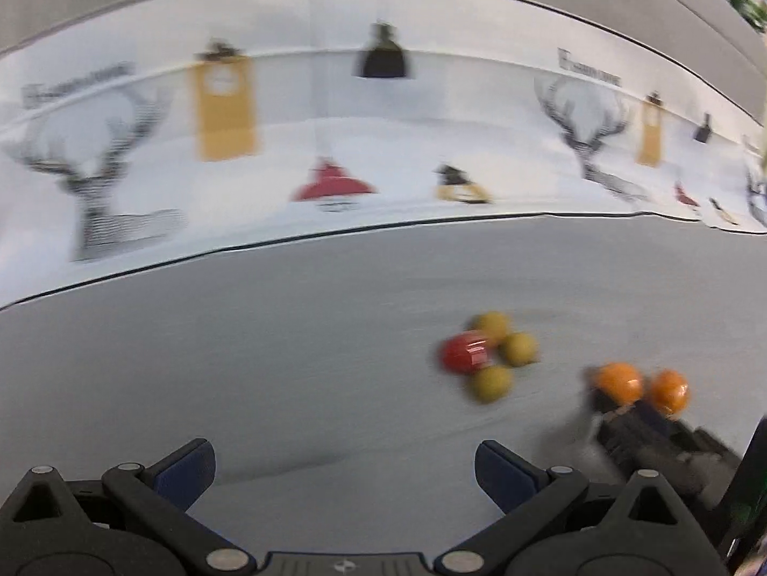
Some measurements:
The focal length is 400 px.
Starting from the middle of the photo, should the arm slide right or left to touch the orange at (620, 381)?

Right

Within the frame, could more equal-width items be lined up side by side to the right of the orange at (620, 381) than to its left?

No

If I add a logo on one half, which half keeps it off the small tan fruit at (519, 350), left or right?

Left

